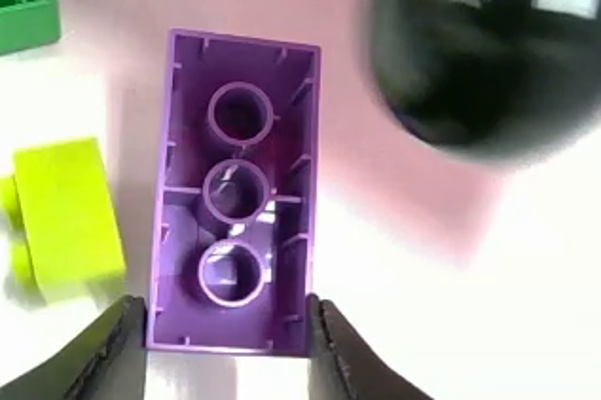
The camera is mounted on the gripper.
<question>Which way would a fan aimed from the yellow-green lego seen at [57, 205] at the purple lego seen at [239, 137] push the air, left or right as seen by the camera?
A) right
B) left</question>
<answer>A</answer>
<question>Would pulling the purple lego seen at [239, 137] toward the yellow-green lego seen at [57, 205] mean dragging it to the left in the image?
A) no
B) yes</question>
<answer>B</answer>
